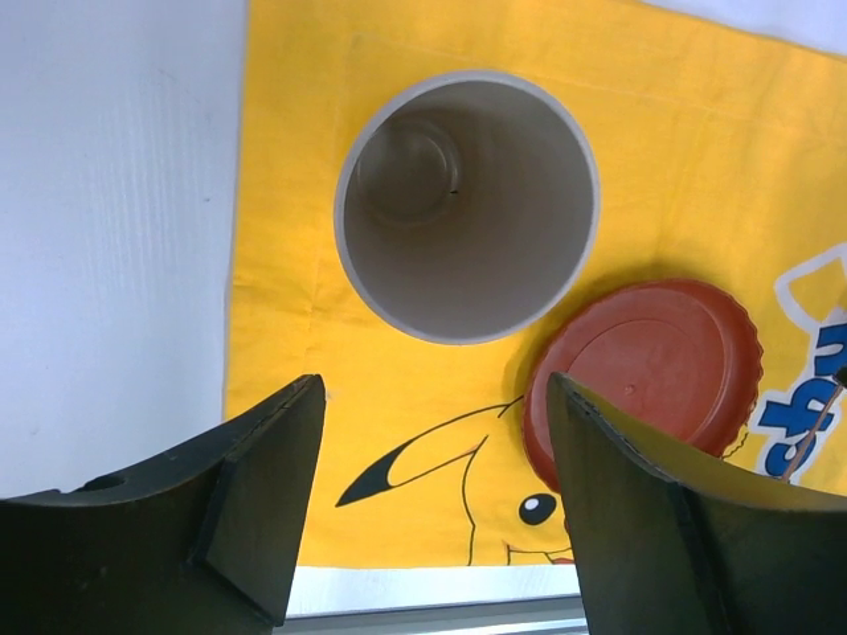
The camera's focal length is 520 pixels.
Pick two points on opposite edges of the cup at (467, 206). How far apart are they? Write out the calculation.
Actual size: about 8.6 cm
Endpoints: (467, 72), (467, 343)
Apparent size = 343 - 72 = 271 px
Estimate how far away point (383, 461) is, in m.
0.342
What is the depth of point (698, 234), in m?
0.325
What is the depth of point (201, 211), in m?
0.265
